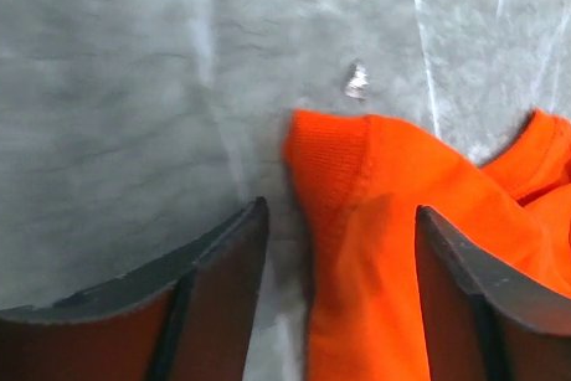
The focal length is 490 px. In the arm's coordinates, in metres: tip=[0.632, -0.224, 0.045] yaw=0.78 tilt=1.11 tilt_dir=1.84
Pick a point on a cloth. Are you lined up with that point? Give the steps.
Cloth: at (364, 171)
Going straight down, the gripper lands at: (317, 212)
Gap right in the image ≈ 0.011 m
Gap up in the image ≈ 0.013 m
Image right, in the arm's axes = (cos(yaw), sin(yaw)) = (cos(0.78), sin(0.78)) = (0.711, 0.703)
Image up, in the arm's axes = (-sin(yaw), cos(yaw)) = (-0.703, 0.711)
Move = gap right × image right + gap up × image up = 0.011 × (0.711, 0.703) + 0.013 × (-0.703, 0.711) = (-0.001, 0.017) m
Target = tip + move = (0.632, -0.224) + (-0.001, 0.017) = (0.631, -0.207) m
Length of the move = √((-0.001)² + 0.017²) = 0.017 m
Lined up (within 0.02 m)? 0.017 < 0.02, so yes
